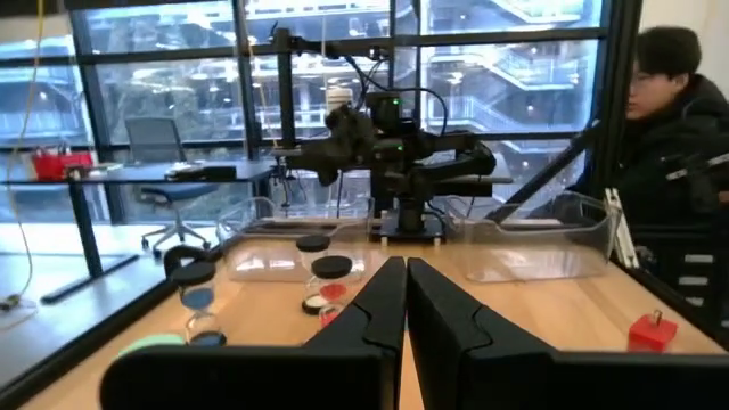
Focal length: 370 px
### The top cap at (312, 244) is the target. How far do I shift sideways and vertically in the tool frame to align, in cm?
8.3 to the left, 15.3 down

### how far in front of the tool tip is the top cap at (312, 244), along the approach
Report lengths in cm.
34.1

